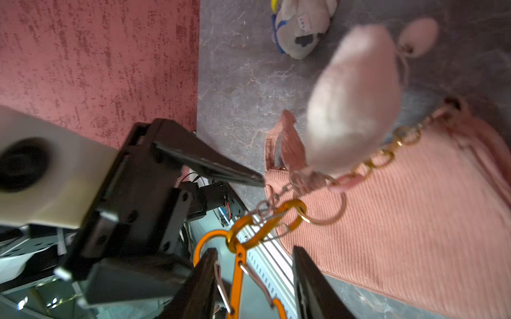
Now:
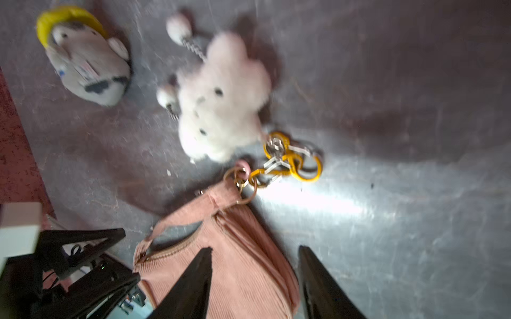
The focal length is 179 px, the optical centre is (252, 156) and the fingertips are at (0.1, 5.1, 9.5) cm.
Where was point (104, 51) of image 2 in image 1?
[321, 7]
